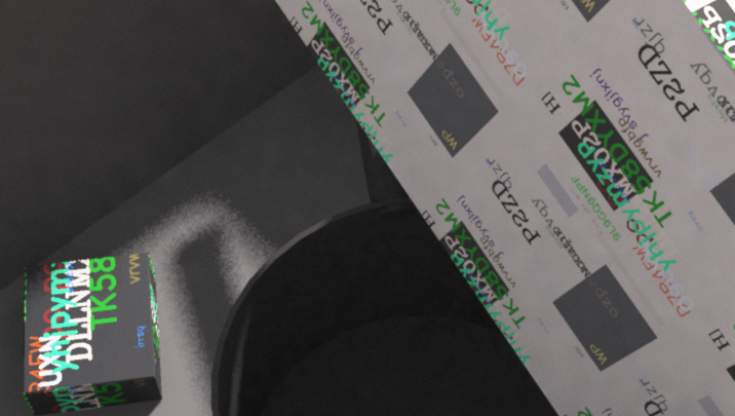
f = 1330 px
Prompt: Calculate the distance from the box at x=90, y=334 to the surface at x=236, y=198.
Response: 131 mm

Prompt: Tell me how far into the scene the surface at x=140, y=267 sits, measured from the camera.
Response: 746 mm

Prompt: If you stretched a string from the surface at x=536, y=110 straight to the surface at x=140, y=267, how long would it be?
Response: 317 mm

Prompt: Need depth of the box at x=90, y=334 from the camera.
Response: 723 mm

